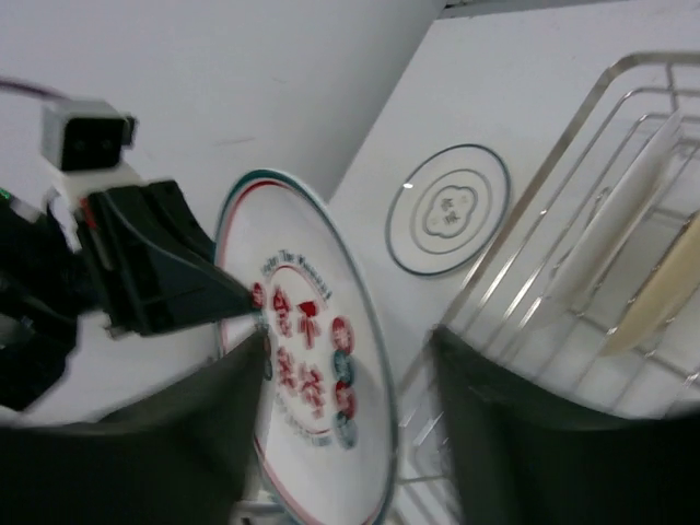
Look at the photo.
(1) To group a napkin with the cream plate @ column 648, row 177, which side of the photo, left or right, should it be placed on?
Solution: right
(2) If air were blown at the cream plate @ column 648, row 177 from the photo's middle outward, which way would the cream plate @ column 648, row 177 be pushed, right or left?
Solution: right
